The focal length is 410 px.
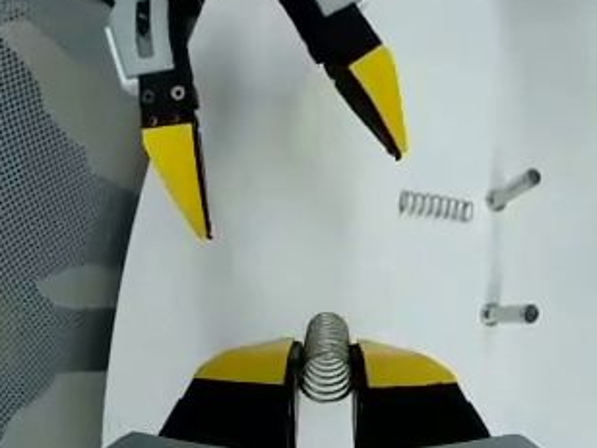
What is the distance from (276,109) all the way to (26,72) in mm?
185

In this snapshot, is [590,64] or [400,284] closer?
[400,284]

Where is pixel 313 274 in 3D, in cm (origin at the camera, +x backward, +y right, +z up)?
(-27.7, 1.0, -3.4)

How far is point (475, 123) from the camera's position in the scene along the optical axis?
0.976 feet

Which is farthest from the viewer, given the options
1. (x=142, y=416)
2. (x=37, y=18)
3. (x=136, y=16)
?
(x=142, y=416)

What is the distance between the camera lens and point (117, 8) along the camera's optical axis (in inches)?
5.46

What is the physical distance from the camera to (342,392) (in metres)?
0.111

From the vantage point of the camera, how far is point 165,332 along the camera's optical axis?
0.886 feet

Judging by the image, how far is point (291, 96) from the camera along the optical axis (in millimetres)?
305

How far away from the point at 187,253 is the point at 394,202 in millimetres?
150

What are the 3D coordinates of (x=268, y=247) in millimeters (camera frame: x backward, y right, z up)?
(-281, -20, -16)

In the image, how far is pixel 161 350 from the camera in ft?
0.877

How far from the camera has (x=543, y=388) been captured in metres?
0.253

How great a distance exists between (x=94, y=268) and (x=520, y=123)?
35.9 cm

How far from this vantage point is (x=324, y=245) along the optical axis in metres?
0.281

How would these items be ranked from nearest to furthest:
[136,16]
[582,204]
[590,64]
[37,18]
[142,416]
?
[136,16], [37,18], [142,416], [582,204], [590,64]

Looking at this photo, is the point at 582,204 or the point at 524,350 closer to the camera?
the point at 524,350

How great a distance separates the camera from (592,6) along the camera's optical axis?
32.5 cm

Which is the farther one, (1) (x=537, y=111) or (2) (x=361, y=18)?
(1) (x=537, y=111)

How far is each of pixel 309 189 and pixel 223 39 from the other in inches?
5.95

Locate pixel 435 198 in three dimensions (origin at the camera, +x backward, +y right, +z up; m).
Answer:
(-0.285, 0.098, 0.017)

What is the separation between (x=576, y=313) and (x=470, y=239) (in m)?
0.112

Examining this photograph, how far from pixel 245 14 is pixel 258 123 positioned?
0.362ft
